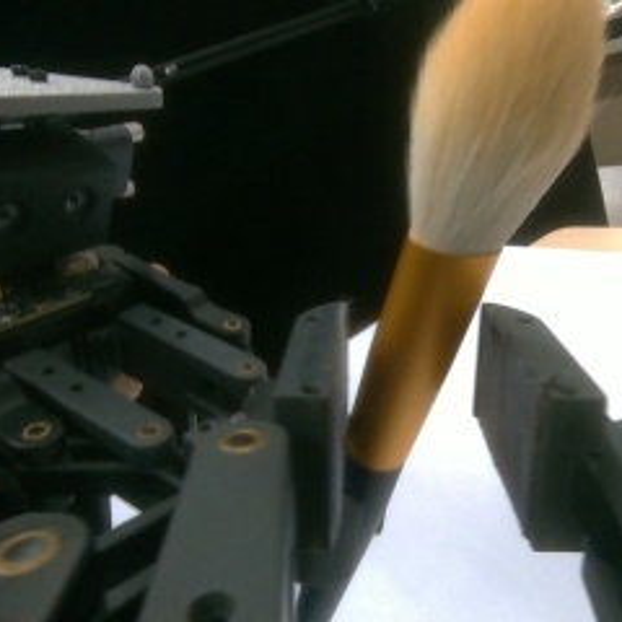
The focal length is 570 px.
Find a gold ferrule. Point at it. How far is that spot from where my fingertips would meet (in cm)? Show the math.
Where the fingertips would meet: pixel (407, 344), depth ≈ 11.2 cm
Gold ferrule: pixel (436, 288), depth ≈ 8.4 cm
Ahead = object depth − fingertip depth = 8.4 − 11.2 = -2.8 cm
Right of the fingertips ≈ 0.2 cm
Down from the fingertips ≈ -1.0 cm
Distance = √(ahead² + right² + down²) = √((-2.8)² + 0.2² + (-1.0)²) = 3.0 cm
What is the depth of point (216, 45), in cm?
118.1
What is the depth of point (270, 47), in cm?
123.7
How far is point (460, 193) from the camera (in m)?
0.07
